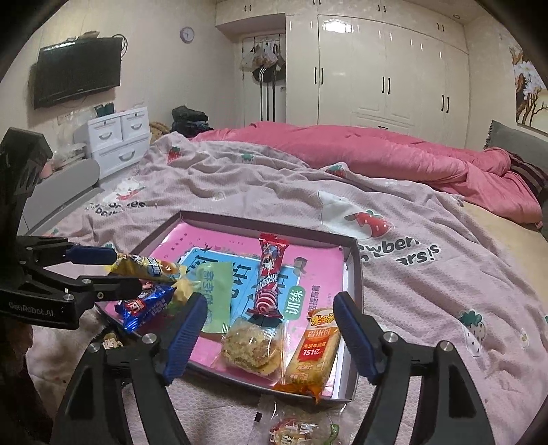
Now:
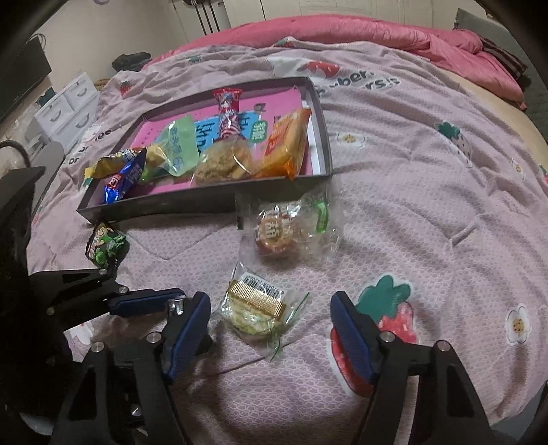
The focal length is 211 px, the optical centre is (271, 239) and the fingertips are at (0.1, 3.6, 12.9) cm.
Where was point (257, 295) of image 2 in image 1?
out of view
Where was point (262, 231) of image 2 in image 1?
[278, 438]
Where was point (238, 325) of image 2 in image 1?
out of view
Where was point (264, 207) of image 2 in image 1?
[284, 410]
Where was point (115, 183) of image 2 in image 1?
[137, 310]
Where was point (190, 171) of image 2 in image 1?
[218, 334]
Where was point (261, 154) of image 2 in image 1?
[293, 348]
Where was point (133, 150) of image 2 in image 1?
[162, 264]
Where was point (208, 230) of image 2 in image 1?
[223, 402]
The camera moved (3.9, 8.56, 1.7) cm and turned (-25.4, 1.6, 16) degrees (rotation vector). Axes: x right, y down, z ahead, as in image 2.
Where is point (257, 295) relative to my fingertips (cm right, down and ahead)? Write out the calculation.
Match in image 1: out of view, so can't triangulate
Estimated depth ≈ 11.8 cm
Right of the camera = (x − centre x) × depth ÷ focal length = (257 − 271) × 11.8 ÷ 211 = -0.8 cm
Down from the camera = (y − centre y) × depth ÷ focal length = (295 − 239) × 11.8 ÷ 211 = 3.1 cm
From the fingertips = (right, down, depth) − fingertips = (-0.8, 3.1, 11.8) − (0.1, 3.6, 12.9) = (-0.9, -0.5, -1.1) cm
Would closing now pinch that exact spot? yes
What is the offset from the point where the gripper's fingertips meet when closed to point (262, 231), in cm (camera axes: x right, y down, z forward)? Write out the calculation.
Match in image 1: (278, 438)
Lens distortion: too large to triangulate
Estimated depth ≈ 13.6 cm
Right of the camera = (x − centre x) × depth ÷ focal length = (262 − 271) × 13.6 ÷ 211 = -0.6 cm
Down from the camera = (y − centre y) × depth ÷ focal length = (231 − 239) × 13.6 ÷ 211 = -0.5 cm
From the fingertips = (right, down, depth) − fingertips = (-0.6, -0.5, 13.6) − (0.1, 3.6, 12.9) = (-0.7, -4.1, 0.7) cm
Would closing now pinch that exact spot? no
